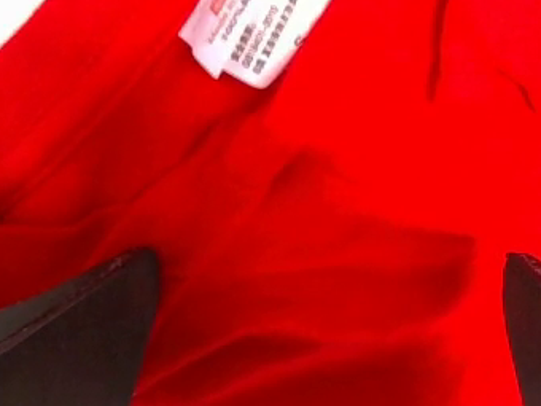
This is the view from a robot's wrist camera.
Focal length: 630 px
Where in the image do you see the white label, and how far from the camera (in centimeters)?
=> (256, 7), 13.4 cm
